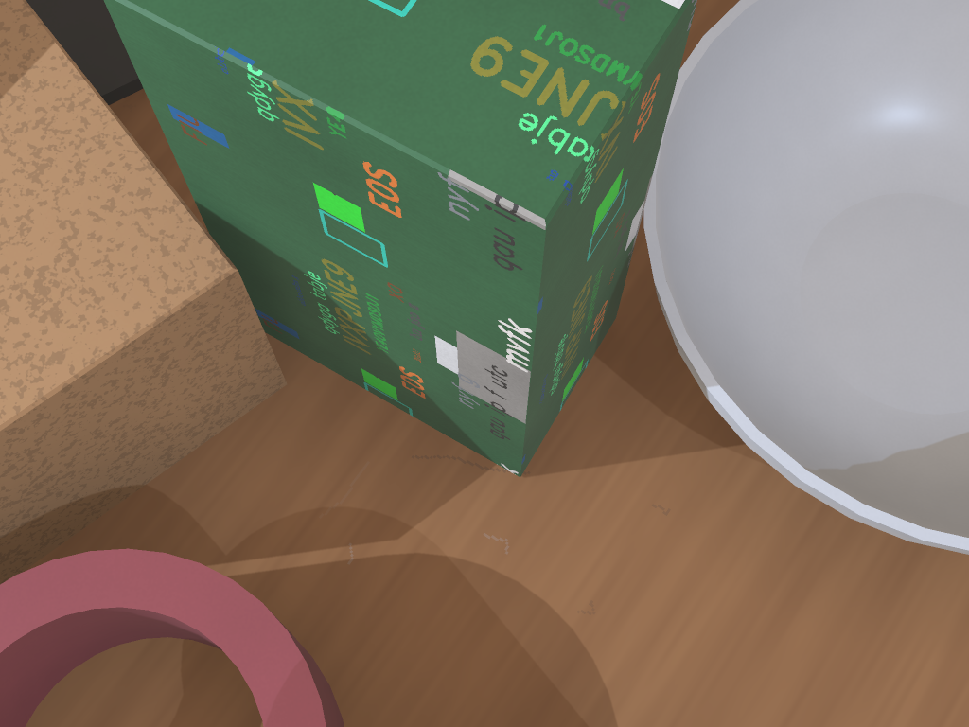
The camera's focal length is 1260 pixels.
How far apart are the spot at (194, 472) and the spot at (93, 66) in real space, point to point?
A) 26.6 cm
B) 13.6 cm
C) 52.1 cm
B)
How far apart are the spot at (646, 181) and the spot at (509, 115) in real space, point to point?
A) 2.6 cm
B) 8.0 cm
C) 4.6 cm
B)
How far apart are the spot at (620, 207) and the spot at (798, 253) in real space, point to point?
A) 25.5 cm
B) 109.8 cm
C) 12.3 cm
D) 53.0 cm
C)
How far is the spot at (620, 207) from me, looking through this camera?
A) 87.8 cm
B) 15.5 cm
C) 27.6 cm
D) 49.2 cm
C)
